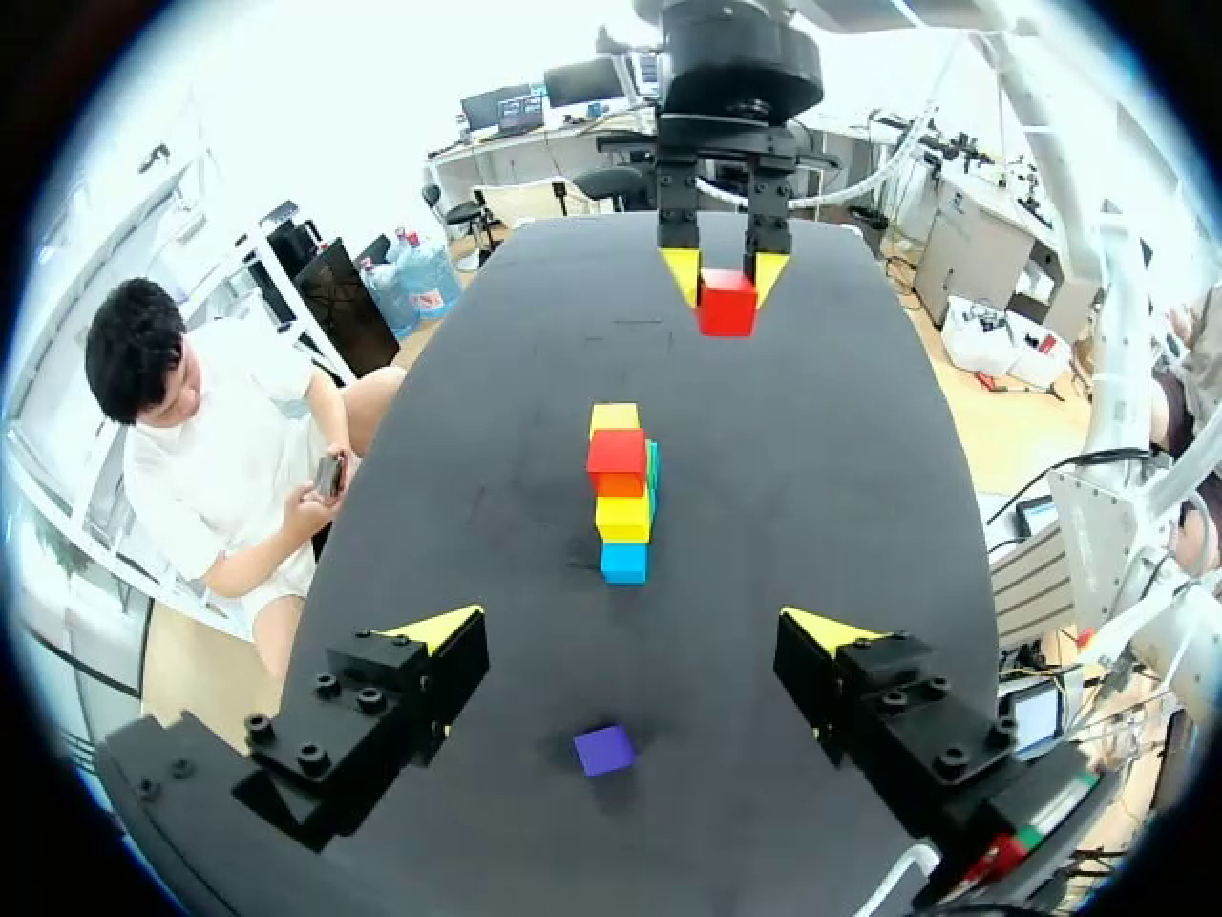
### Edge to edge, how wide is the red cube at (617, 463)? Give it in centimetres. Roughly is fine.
~3 centimetres

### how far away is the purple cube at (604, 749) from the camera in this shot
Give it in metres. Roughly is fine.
~0.21 metres

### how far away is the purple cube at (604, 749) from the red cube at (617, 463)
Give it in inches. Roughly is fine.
~7 inches

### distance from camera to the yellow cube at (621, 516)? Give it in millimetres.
~238 millimetres

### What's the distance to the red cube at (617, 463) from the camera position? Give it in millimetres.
~224 millimetres

